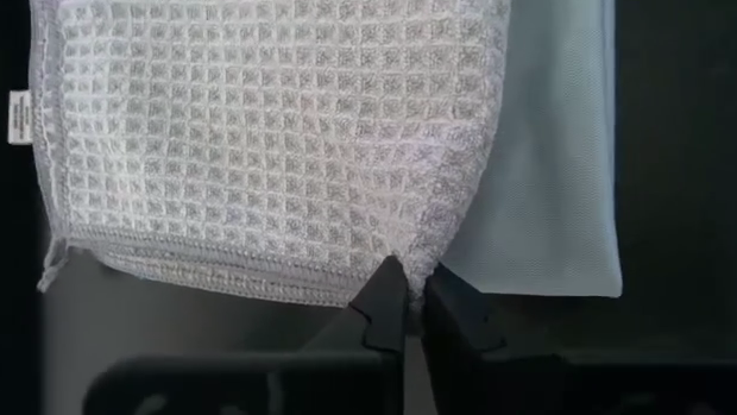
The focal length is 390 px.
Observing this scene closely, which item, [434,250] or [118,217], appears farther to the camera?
[118,217]

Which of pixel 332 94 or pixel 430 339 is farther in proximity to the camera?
pixel 332 94

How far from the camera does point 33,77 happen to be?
0.143 meters

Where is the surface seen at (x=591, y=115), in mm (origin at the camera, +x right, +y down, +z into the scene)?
(61, -25, 103)

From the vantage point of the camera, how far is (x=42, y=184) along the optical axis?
0.144 metres

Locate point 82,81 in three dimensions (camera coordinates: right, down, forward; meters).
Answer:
(-0.103, -0.045, 0.139)

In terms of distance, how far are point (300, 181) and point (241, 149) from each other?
0.92 inches

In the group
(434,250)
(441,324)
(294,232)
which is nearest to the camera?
(441,324)

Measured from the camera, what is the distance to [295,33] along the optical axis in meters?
0.115

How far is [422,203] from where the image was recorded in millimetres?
97

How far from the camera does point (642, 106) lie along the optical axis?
102mm

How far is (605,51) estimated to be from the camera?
0.102 meters

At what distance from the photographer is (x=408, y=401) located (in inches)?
5.06

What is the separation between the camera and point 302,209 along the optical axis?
0.117m

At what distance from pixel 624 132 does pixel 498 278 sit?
5.4 centimetres

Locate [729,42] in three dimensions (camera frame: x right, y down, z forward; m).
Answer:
(0.091, -0.042, 0.095)

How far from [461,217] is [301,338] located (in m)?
0.081

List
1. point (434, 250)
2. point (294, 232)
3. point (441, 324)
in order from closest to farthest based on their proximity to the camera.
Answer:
point (441, 324), point (434, 250), point (294, 232)

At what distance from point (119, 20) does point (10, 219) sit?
0.130m

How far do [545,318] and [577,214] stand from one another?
3.2cm

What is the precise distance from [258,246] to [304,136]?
0.124 ft

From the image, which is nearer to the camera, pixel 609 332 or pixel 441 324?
pixel 441 324

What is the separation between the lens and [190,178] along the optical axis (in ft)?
0.424
